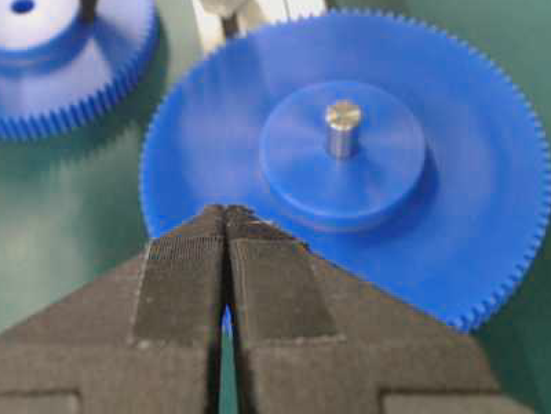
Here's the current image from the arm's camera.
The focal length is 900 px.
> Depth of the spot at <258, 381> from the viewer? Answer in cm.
9.3 cm.
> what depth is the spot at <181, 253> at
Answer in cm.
12.6 cm.
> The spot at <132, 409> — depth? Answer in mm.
82 mm.
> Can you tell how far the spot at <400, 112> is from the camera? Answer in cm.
33.3 cm.
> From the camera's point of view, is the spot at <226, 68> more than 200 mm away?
Yep.
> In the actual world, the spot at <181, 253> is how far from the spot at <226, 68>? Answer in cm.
24.2 cm.
